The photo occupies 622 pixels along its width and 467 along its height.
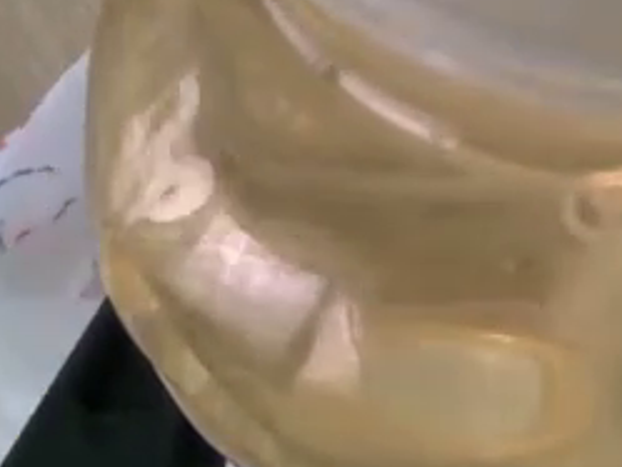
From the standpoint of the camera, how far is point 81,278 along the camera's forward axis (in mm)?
323

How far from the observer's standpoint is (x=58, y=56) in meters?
0.42

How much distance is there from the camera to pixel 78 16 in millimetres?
423

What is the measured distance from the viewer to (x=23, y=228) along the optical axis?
0.958 feet

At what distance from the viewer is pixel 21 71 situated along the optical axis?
42.2 cm
